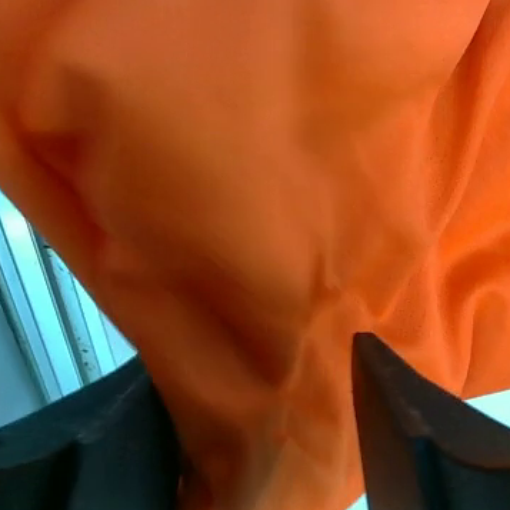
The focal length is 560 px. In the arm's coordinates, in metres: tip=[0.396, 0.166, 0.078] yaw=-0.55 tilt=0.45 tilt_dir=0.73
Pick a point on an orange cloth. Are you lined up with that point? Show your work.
Orange cloth: pixel (467, 143)
Spot straight below the gripper: (274, 340)
Offset right in the image ≈ 0.060 m
Offset up in the image ≈ 0.045 m
Image right, in the arm's axes = (cos(yaw), sin(yaw)) = (cos(-0.55), sin(-0.55)) = (0.853, -0.523)
Image up, in the arm's axes = (-sin(yaw), cos(yaw)) = (0.523, 0.853)
Move = offset right · image right + offset up · image up = 0.060 · (0.853, -0.523) + 0.045 · (0.523, 0.853) = (0.075, 0.007) m
Target = tip + move = (0.396, 0.166) + (0.075, 0.007) = (0.471, 0.173) m
Distance to move = √(0.075² + 0.007²) = 0.075 m
Lined up (within 0.02 m)? 0.075 ≥ 0.02, so no
